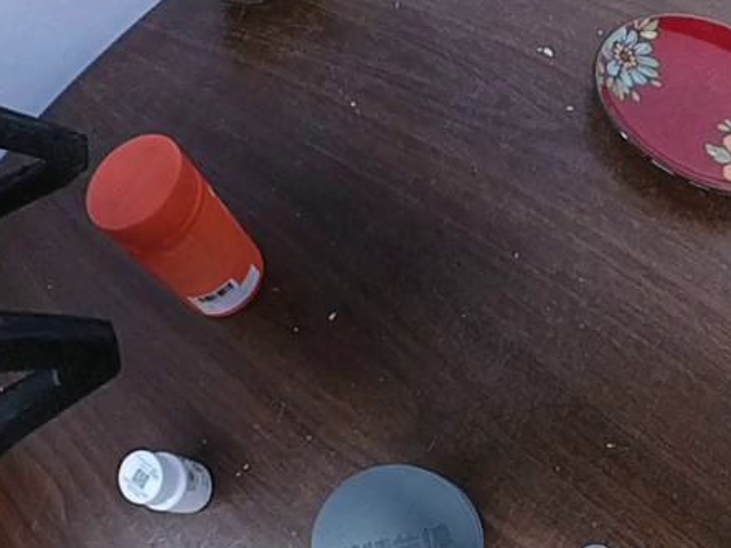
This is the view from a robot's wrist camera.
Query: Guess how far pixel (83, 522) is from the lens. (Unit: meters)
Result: Around 0.280 m
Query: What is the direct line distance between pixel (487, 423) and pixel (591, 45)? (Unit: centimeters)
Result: Around 27.5 cm
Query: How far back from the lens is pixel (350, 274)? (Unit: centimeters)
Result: Around 31.4 cm
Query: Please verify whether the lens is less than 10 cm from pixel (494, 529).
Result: No
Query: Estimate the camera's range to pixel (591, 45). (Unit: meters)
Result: Around 0.357 m
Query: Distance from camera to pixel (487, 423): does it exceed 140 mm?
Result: Yes
